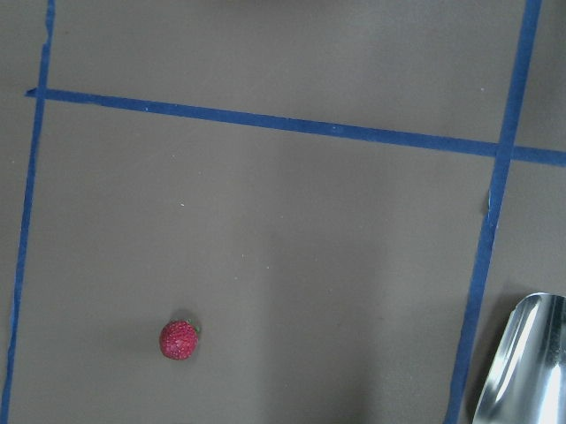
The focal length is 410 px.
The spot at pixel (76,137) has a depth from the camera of 14.6 in.
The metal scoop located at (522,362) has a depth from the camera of 11.2 in.
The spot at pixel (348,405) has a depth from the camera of 12.8 in.
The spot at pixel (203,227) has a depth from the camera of 13.7 in.
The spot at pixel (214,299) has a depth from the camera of 13.7 in.
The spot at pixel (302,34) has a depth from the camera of 12.7 in.
